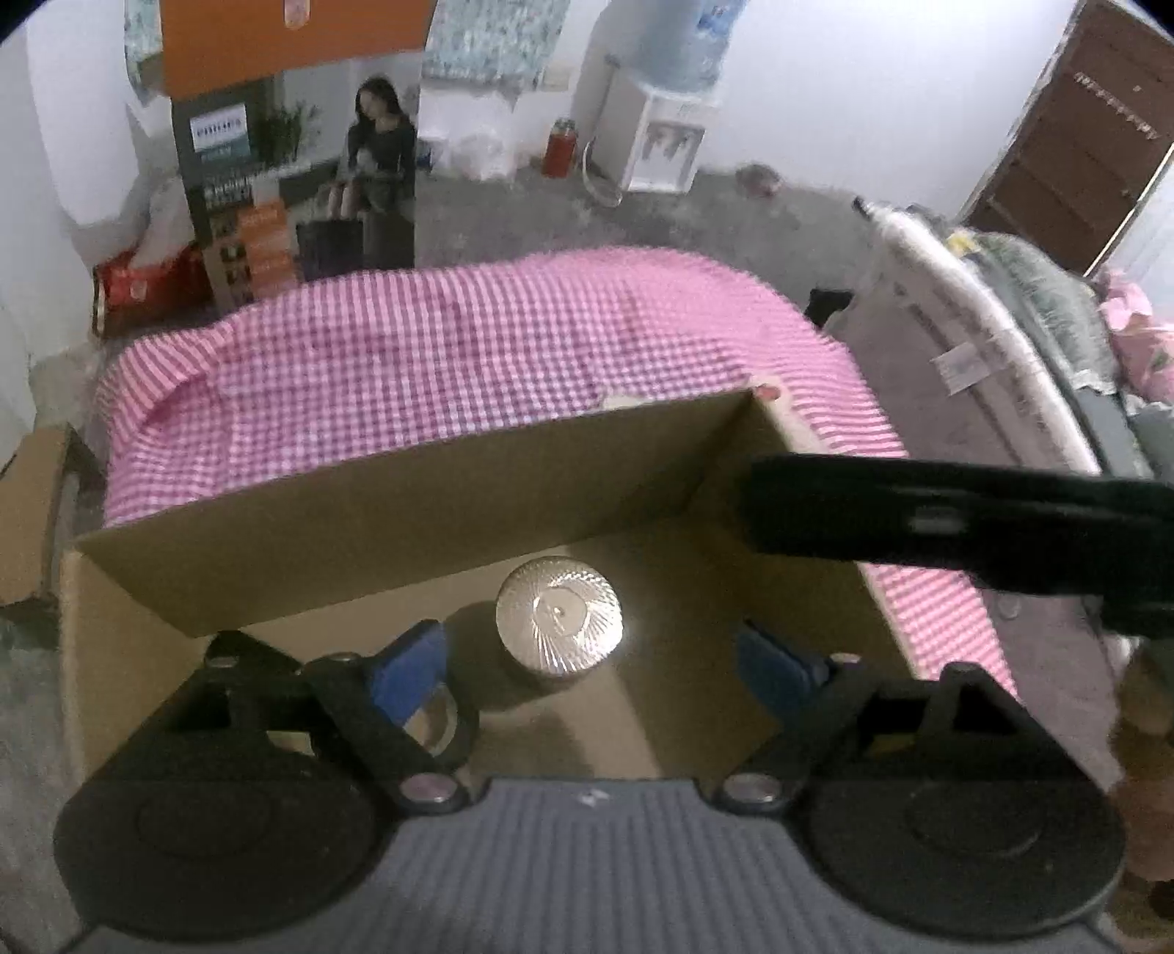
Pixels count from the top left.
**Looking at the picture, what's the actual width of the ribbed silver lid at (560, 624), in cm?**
roughly 5.7 centimeters

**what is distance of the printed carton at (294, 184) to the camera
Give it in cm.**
roughly 77.4 centimeters

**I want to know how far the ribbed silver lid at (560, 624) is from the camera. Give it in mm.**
roughly 239 millimeters

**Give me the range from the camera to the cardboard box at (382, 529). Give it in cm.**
roughly 22.9 centimeters

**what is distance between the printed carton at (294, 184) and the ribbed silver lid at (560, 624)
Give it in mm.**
roughly 982 millimeters

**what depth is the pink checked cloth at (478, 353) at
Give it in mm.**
roughly 375 millimeters

